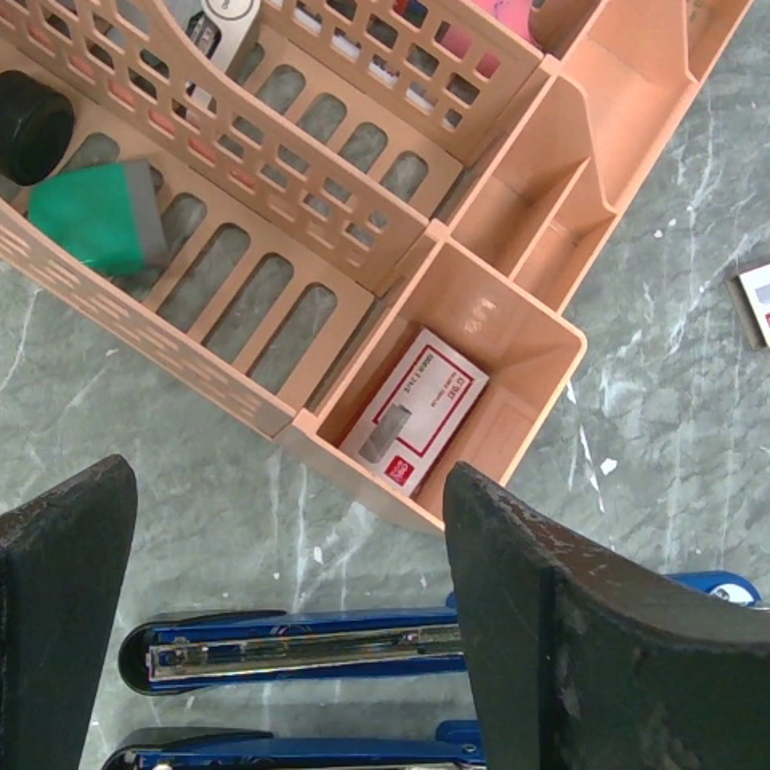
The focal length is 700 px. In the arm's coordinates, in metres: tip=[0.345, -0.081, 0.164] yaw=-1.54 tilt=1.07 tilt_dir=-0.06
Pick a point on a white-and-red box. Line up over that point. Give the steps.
White-and-red box: pixel (419, 408)
Going straight down, the gripper lands at: (247, 489)
Error right in the image ≈ 0.072 m
Error up in the image ≈ 0.035 m
Image right, in the arm's axes = (cos(yaw), sin(yaw)) = (cos(-1.54), sin(-1.54)) = (0.031, -1.000)
Image up, in the arm's axes = (-sin(yaw), cos(yaw)) = (1.000, 0.031)
Move = error right × image right + error up × image up = 0.072 × (0.031, -1.000) + 0.035 × (1.000, 0.031) = (0.037, -0.071) m
New position = tip + move = (0.345, -0.081) + (0.037, -0.071) = (0.382, -0.152) m
Distance to move = √(0.037² + (-0.071)²) = 0.080 m
Lined up before moving (within 0.02 m)? 0.080 ≥ 0.02, so no
